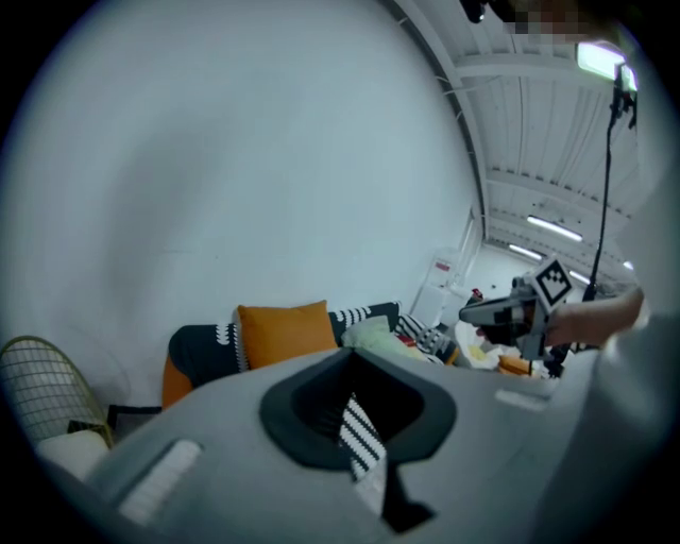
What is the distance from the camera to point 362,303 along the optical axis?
1.358 meters

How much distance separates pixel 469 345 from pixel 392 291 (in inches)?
74.82

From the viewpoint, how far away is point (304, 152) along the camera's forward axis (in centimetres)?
62.7

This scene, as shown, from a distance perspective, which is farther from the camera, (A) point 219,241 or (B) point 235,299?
(B) point 235,299

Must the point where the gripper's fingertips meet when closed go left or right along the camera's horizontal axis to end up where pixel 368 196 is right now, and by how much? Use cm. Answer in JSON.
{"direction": "right", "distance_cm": 14.1}

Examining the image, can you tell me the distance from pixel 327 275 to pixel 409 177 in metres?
1.033

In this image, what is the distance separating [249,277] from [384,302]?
128.4cm

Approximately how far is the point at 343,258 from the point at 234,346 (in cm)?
80.3

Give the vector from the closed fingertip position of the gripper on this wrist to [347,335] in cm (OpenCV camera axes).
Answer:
(1.4, 41.1, 100.6)

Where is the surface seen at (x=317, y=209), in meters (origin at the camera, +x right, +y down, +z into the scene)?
(-0.143, -0.319, 0.788)

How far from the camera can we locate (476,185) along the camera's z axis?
2590 mm

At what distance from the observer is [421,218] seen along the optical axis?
148.1 cm

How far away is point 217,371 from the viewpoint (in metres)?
0.584

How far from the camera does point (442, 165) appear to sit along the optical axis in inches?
56.18

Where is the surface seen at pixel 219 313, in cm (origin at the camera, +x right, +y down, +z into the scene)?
(-60.5, 20.6, 64.4)

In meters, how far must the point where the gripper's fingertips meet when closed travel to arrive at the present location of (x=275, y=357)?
0.668

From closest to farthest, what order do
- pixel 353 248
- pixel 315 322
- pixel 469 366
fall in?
pixel 315 322 < pixel 353 248 < pixel 469 366

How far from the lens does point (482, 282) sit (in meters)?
5.927

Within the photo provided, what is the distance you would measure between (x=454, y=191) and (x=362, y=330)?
2.211 m

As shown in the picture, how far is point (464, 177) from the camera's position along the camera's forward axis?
201.1 cm

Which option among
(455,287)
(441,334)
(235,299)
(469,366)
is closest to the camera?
(235,299)

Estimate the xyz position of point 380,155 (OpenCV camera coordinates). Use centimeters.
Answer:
(23.6, -76.2, 90.5)

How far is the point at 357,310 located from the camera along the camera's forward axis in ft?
4.267

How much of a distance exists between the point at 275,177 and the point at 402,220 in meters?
1.043

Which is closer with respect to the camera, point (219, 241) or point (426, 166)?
point (219, 241)

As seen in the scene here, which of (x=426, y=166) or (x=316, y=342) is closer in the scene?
(x=316, y=342)

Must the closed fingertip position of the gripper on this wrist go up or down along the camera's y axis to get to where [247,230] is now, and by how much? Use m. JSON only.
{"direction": "up", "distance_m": 0.231}
